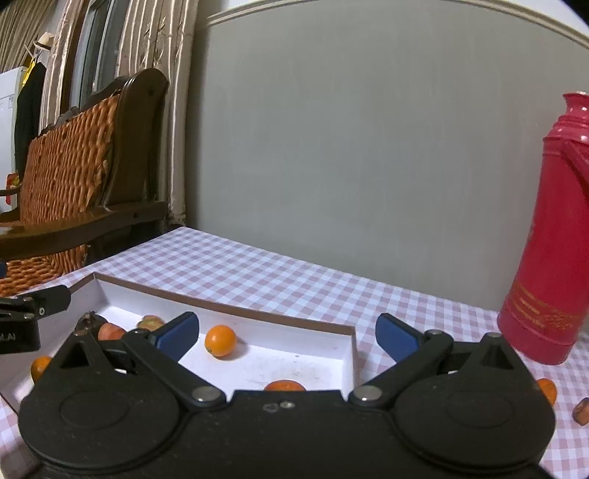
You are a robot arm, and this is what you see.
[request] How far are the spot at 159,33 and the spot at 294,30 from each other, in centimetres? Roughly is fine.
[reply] 39 centimetres
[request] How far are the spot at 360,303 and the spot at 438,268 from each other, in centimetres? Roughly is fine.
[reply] 17 centimetres
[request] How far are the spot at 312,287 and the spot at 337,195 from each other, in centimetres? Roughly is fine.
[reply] 18 centimetres
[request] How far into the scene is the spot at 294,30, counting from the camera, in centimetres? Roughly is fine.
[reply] 43 centimetres
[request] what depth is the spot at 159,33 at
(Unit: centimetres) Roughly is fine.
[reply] 50 centimetres
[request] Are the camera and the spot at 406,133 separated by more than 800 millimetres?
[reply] No
